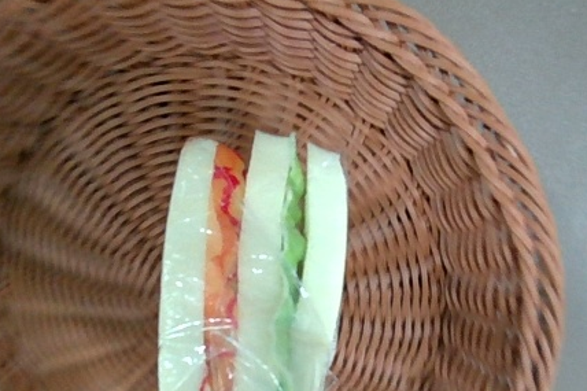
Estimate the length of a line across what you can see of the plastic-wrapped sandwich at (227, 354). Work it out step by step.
Actual size ≈ 4.0 cm
Edge pixels: (159, 349), (329, 363)
Size in pixels = √((329 − 159)² + (363 − 349)²) = 171 px
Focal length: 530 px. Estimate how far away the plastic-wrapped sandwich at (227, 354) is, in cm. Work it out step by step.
Depth = focal length × actual size / size in pixels = 530 × 4.0 / 171 = 12.4 cm
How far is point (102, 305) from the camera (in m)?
0.257
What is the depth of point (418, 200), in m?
0.233
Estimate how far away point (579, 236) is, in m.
0.243
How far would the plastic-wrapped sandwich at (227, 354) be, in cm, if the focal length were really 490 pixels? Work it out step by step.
Depth = focal length × actual size / size in pixels = 490 × 4.0 / 171 = 11.5 cm
